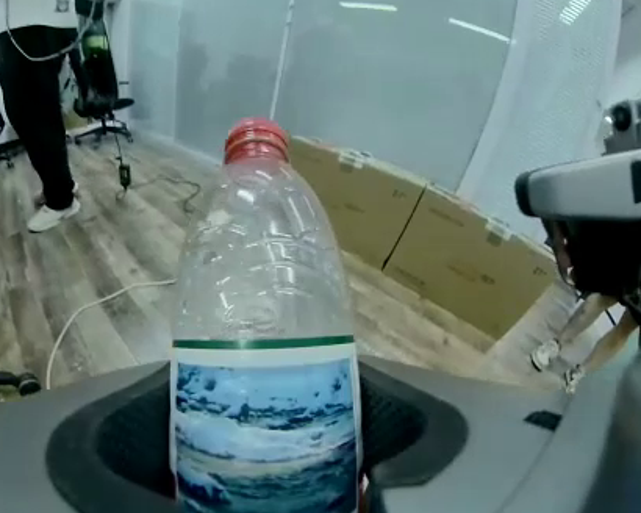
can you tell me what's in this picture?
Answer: a clear plastic bottle is right in front of the camera, with big cardboard boxes, a wood-look floor and a couple of people partly visible in the room behind it.
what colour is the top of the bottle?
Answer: it's red.
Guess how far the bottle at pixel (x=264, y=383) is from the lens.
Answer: approx. 5.3cm
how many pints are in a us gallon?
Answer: 8 pints
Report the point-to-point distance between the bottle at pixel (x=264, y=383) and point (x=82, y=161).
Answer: approx. 229.1cm
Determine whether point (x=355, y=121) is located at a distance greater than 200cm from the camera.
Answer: no
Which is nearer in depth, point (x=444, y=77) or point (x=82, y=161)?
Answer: point (x=444, y=77)
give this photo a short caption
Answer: a plastic bottle up close in a busy indoor workspace.
